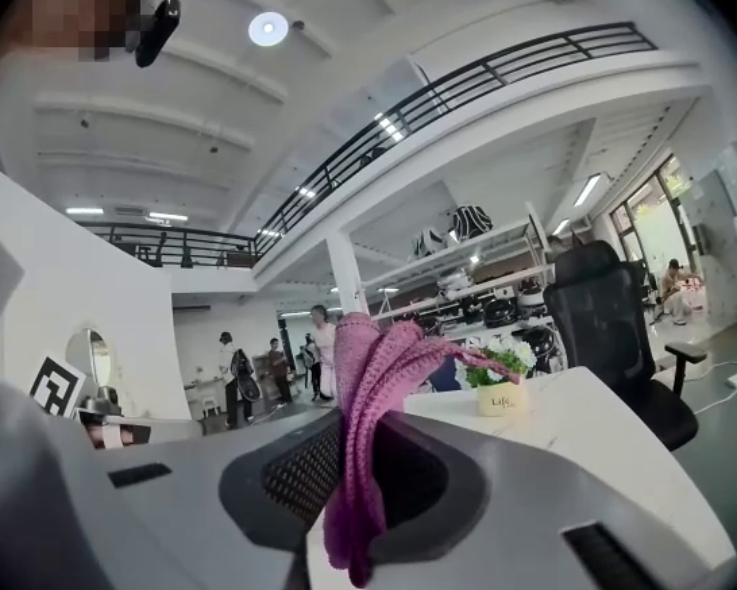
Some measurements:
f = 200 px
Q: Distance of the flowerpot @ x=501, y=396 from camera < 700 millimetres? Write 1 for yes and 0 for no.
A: 1
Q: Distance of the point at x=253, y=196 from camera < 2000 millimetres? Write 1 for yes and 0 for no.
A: 0
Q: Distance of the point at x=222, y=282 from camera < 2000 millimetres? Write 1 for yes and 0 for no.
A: 0
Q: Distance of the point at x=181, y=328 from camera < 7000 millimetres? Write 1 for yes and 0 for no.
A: 1
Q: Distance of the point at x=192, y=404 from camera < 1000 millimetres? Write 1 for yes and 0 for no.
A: 0
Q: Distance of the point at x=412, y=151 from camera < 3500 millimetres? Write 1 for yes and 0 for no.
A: 1
